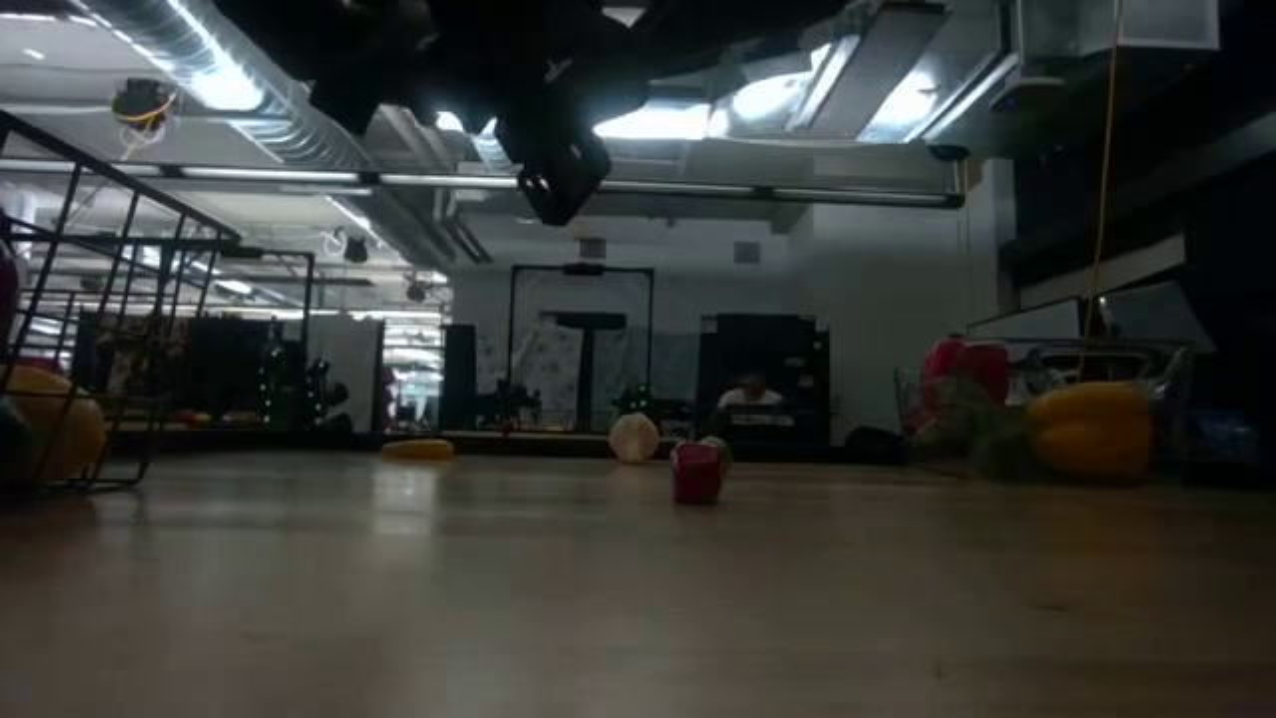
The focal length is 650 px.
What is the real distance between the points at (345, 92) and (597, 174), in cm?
15.4
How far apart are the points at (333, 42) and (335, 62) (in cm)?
1.0
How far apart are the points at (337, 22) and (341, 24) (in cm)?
0.5
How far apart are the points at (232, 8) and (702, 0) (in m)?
0.265
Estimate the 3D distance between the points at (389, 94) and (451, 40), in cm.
9.8
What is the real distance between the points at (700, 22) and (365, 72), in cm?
19.5
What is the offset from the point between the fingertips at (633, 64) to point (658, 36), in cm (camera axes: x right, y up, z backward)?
1.1, 0.7, 0.9
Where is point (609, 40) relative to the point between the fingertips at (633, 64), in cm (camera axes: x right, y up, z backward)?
-0.9, 0.3, 1.3
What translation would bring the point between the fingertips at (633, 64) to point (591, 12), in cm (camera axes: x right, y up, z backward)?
-1.7, 1.9, 0.5
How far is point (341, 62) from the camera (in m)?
0.362
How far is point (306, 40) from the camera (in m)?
0.371
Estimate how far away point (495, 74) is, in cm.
33.5
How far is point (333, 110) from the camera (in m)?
0.379
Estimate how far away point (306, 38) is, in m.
0.370
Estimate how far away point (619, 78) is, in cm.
29.4
